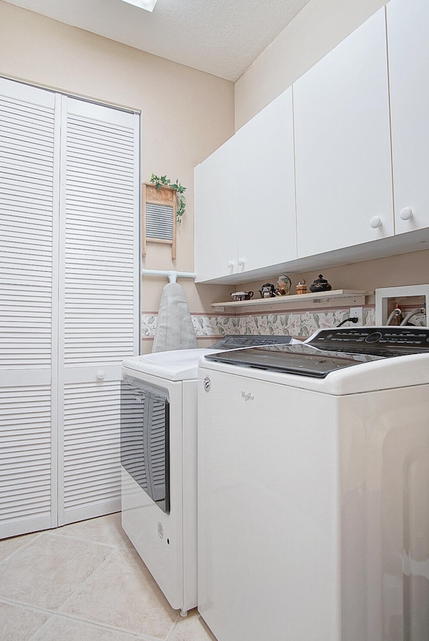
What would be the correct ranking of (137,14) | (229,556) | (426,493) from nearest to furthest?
1. (426,493)
2. (229,556)
3. (137,14)

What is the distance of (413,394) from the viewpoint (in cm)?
103

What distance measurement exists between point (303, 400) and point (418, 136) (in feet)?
2.85

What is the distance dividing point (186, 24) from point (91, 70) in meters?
0.61

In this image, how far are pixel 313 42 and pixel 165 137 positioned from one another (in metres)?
1.02

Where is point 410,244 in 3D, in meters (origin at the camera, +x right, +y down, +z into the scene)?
(0.71, -0.27, 1.48)

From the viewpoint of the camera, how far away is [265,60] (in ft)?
8.33

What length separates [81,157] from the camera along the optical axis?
7.72 ft

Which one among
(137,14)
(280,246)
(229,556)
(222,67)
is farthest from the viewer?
(222,67)

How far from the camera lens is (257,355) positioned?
1.34 meters

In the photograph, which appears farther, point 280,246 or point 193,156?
point 193,156

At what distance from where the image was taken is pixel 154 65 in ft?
8.52

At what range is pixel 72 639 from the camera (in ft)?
4.77

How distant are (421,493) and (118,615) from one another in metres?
1.22

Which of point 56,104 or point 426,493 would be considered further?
point 56,104

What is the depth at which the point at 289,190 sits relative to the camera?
179 centimetres

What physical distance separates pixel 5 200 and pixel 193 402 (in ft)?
4.95

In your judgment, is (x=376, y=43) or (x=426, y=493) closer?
(x=426, y=493)

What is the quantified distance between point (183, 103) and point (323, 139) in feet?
4.88

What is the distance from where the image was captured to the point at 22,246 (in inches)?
85.9

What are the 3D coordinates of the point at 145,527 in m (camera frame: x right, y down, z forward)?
(-0.30, 0.89, 1.79)

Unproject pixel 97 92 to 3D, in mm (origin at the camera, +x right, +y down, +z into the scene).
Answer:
(-693, -1354, 2403)

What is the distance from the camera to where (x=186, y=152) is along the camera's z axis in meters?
2.71
